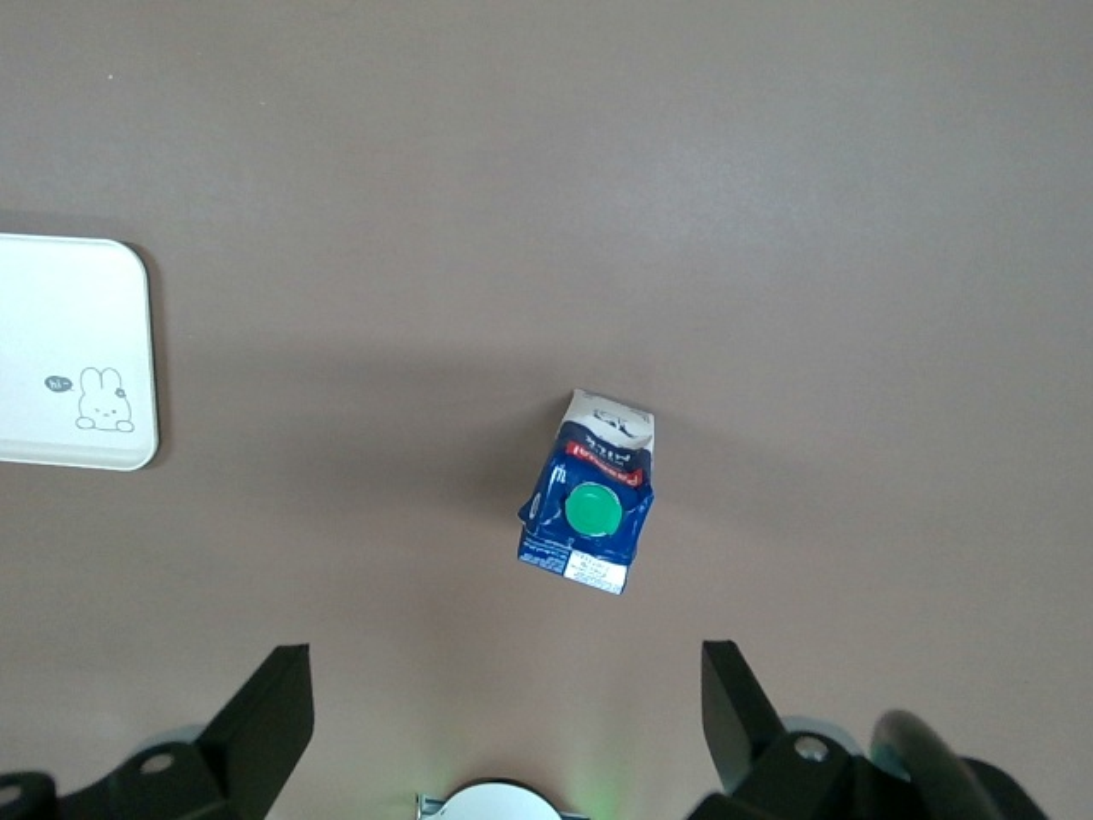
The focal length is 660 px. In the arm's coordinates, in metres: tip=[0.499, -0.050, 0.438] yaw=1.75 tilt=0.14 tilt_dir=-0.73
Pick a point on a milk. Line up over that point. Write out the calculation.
Milk: pixel (588, 497)
Where the gripper would land: (587, 380)
Error right in the image ≈ 0.010 m
Error up in the image ≈ -0.041 m
Image right, in the arm's axes = (cos(yaw), sin(yaw)) = (cos(1.75), sin(1.75)) = (-0.178, 0.984)
Image up, in the arm's axes = (-sin(yaw), cos(yaw)) = (-0.984, -0.178)
Move = error right · image right + error up · image up = 0.010 · (-0.178, 0.984) + (-0.041) · (-0.984, -0.178) = (0.039, 0.017) m
Target = tip + move = (0.499, -0.050) + (0.039, 0.017) = (0.538, -0.033) m
Distance to move = √(0.039² + 0.017²) = 0.043 m
Lined up already (within 0.02 m)? 0.043 ≥ 0.02, so no
